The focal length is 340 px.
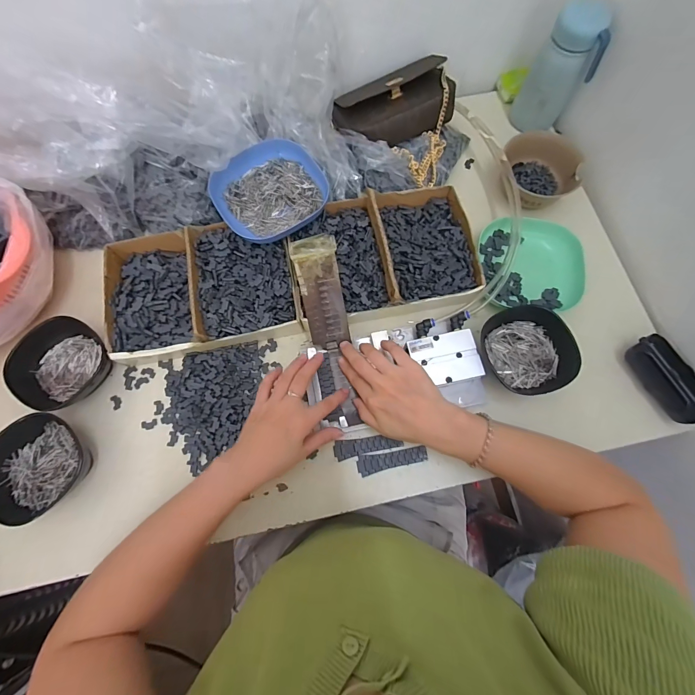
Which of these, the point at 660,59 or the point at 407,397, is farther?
the point at 660,59

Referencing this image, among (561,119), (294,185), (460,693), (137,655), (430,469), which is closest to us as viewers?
(460,693)

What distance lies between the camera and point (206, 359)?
0.438m

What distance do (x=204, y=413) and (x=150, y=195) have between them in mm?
308

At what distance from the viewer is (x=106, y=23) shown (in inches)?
20.44

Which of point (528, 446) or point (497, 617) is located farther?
point (528, 446)

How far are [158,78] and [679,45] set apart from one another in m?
0.629

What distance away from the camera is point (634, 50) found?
436 mm

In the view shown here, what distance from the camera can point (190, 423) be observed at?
0.420 m

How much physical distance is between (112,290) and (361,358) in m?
0.338

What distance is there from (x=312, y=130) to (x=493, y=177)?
0.281m

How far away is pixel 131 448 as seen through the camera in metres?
0.421

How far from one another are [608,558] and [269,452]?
30.6cm

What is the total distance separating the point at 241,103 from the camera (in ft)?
1.515

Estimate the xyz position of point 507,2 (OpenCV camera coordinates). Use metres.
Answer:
(0.229, -0.493, 0.484)

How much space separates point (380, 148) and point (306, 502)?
0.472m

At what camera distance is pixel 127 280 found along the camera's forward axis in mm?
459

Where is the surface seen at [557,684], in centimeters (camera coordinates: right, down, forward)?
(12.8, 20.5, 20.6)

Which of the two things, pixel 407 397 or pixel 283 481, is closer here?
pixel 407 397

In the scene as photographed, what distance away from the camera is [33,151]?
14.43 inches

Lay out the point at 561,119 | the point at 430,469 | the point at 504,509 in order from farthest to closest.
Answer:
the point at 504,509 > the point at 561,119 > the point at 430,469

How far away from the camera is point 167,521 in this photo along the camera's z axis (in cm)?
32.1

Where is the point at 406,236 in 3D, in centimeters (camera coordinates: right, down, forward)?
(8.5, -15.9, 48.8)
